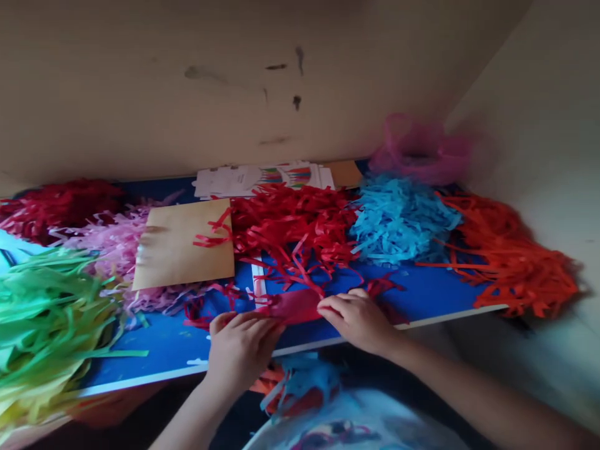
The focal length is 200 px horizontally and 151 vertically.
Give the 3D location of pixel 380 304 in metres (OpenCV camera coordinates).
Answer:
(0.144, 0.190, 0.350)

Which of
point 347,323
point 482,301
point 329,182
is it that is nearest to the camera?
point 347,323

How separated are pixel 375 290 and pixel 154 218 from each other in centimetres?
48.5

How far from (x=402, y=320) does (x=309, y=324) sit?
0.590 feet

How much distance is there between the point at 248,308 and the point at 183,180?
483 millimetres

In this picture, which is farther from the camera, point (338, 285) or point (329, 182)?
point (329, 182)

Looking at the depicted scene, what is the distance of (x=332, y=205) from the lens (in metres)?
0.462

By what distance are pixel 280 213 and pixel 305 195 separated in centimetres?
8.0

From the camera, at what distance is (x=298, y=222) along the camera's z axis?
44.0 centimetres

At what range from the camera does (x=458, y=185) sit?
539mm

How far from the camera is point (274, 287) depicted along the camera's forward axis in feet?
1.251

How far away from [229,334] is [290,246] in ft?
0.737

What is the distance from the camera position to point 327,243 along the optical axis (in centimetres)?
40.7

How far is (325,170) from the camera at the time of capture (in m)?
0.568

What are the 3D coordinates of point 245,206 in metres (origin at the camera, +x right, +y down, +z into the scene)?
(-0.122, -0.055, 0.449)

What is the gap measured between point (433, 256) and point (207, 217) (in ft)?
1.601

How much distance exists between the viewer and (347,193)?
477mm

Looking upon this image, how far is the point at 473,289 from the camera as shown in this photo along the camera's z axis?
370 mm

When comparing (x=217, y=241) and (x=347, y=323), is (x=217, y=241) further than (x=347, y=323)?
Yes

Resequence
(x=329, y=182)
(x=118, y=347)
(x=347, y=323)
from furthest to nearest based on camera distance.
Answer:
1. (x=329, y=182)
2. (x=118, y=347)
3. (x=347, y=323)

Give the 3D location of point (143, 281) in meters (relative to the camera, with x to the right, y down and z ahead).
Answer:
(-0.270, 0.130, 0.347)

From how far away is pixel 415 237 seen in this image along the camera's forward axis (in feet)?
1.215
